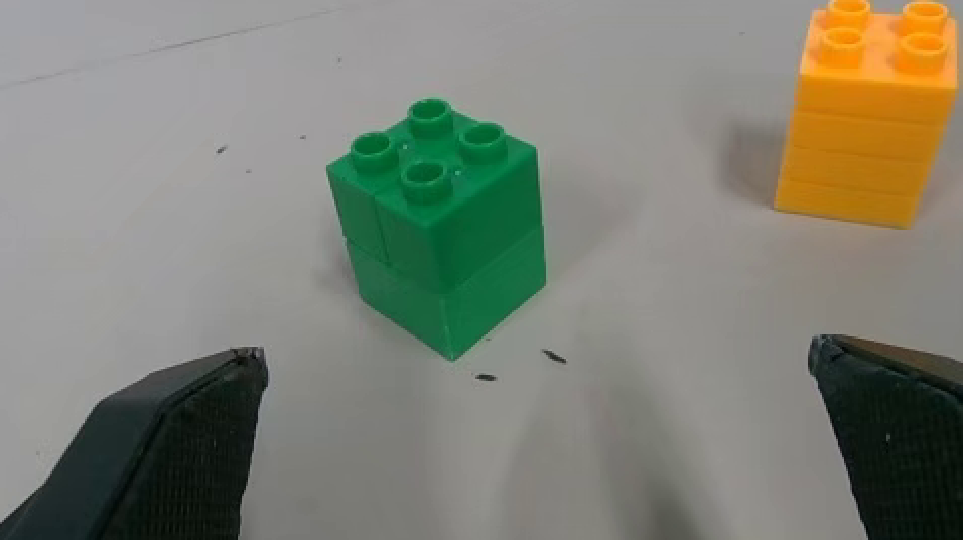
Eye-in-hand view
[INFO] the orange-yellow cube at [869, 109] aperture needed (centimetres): 3
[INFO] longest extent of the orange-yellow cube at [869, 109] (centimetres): 5
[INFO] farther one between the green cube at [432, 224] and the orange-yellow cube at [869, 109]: orange-yellow cube
